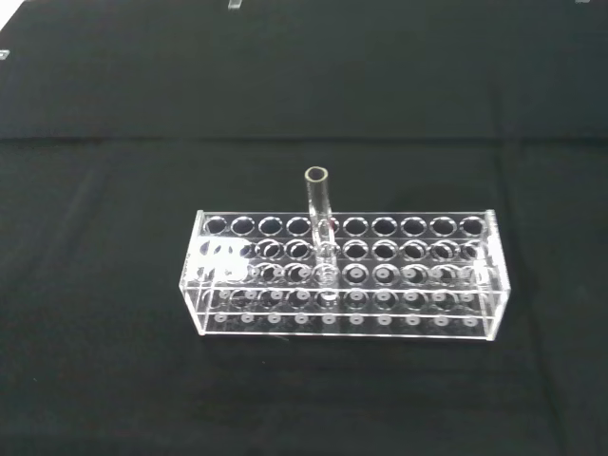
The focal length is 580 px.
Pixel (285, 394) — depth?
Options: 9.4in | 35.7in | 18.3in | 69.7in
Answer: 18.3in
What's the depth of pixel (423, 189) in this frame?
Options: 106.7in | 23.8in | 50.3in | 11.2in
Answer: 23.8in
How far are pixel (17, 30) and pixel (285, 394) from each other?
Options: 28.3in | 46.5in | 17.2in | 10.5in
Answer: 28.3in
